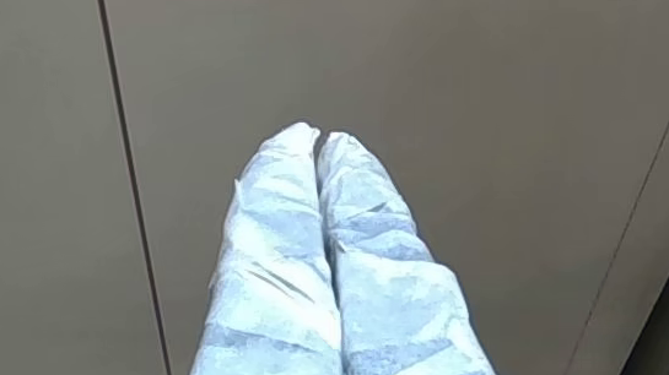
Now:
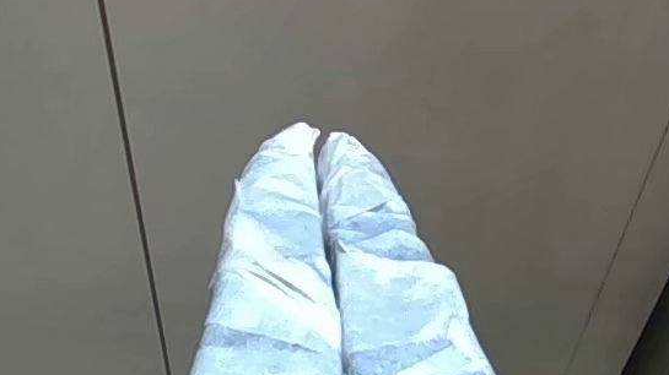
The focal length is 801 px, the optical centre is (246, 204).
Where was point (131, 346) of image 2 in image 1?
[131, 344]
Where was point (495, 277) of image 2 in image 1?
[495, 275]
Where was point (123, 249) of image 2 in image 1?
[122, 247]
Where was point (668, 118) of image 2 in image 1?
out of view
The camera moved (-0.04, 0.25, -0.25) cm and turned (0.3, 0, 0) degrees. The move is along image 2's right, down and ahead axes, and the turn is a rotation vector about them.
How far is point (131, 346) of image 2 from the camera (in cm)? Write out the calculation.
Match in image 1: (131, 344)
Lens distortion: small
With the camera's turn undone = (131, 344) rotated by (-0.3, 0, 0) degrees = (131, 348)
Disparity in y = 348 - 346 = 2 px, too small to triangulate
Estimated depth ~ 88.3 cm
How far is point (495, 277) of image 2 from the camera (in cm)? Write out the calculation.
Match in image 1: (495, 275)
Lens distortion: small
With the camera's turn undone = (495, 275) rotated by (-0.3, 0, 0) degrees = (495, 279)
Disparity in y = 279 - 277 = 2 px, too small to triangulate
Estimated depth ~ 82.2 cm
